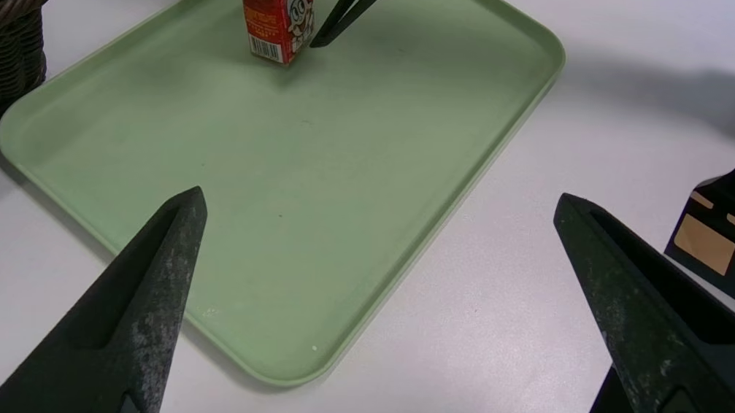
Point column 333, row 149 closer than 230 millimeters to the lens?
No.

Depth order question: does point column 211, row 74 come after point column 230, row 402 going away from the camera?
Yes.

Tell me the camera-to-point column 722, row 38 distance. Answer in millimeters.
483 millimeters.

